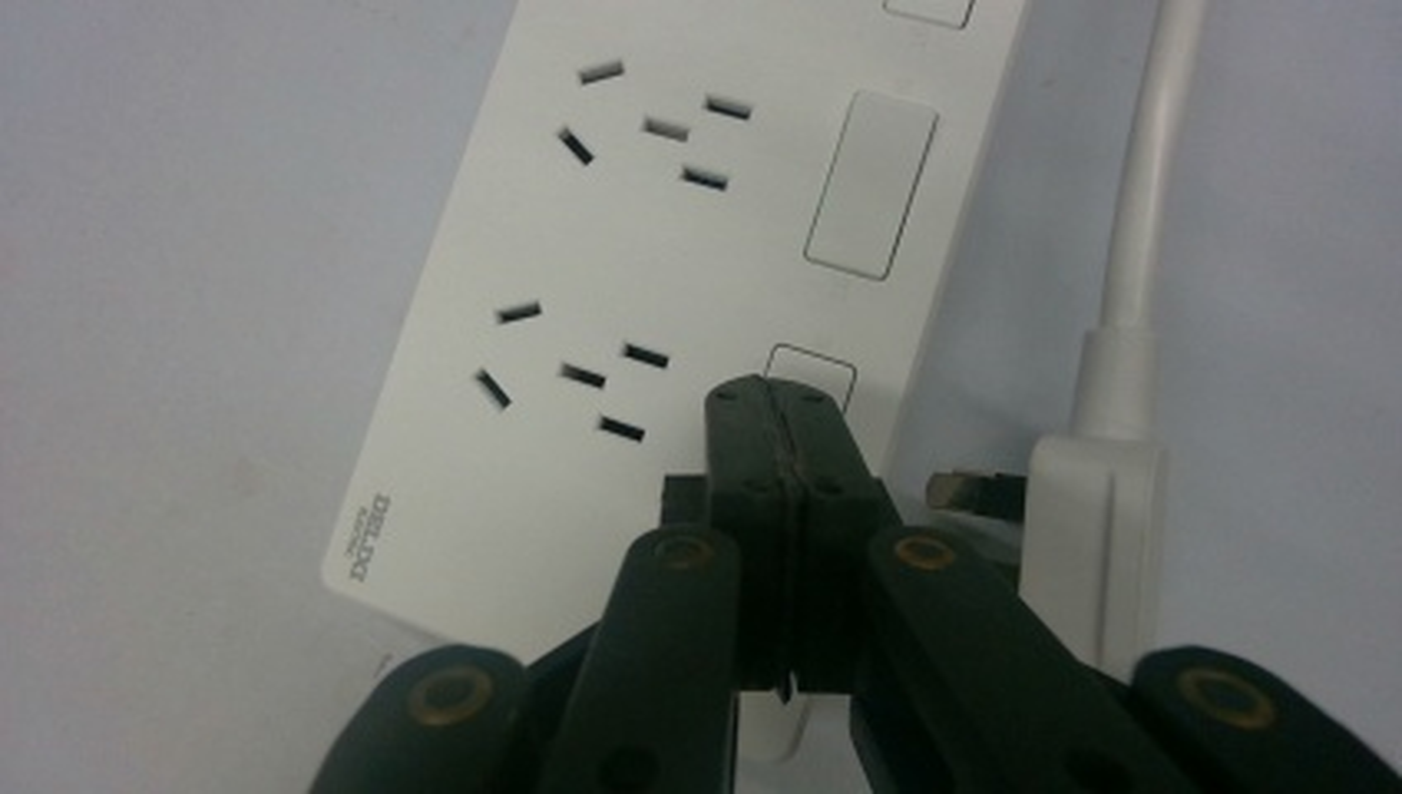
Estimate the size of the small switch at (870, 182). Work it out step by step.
True size ≈ 2.9 cm
Edges: (843, 271), (897, 100)
Size in the image = sqrt((897 - 843)^2 + (271 - 100)^2) = 179 px
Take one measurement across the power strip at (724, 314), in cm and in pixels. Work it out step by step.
True size ≈ 8.2 cm
Edges: (444, 221), (908, 376)
Size in the image = sqrt((908 - 444)^2 + (376 - 221)^2) = 489 px
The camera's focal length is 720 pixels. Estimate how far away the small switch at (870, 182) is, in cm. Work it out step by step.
Distance from the camera = focal length * true size / size in the image = 720 * 2.9 / 179 = 11.7 cm
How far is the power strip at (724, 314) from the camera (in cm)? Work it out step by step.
Distance from the camera = focal length * true size / size in the image = 720 * 8.2 / 489 = 12.1 cm
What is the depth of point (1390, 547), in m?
0.12
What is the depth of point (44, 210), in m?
0.17
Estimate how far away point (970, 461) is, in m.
0.14
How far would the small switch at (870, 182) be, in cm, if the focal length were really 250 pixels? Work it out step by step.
Distance from the camera = focal length * true size / size in the image = 250 * 2.9 / 179 = 4.1 cm
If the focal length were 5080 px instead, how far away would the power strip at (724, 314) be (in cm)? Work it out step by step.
Distance from the camera = focal length * true size / size in the image = 5080 * 8.2 / 489 = 85.2 cm
